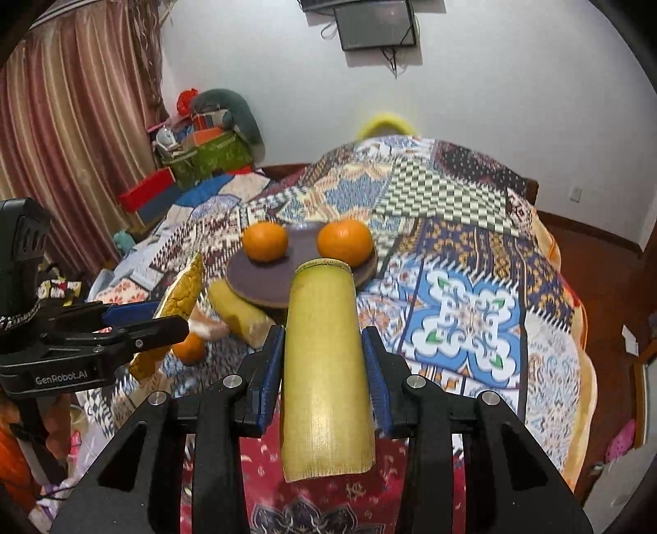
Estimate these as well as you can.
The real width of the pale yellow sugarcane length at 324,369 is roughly 0.033 m.
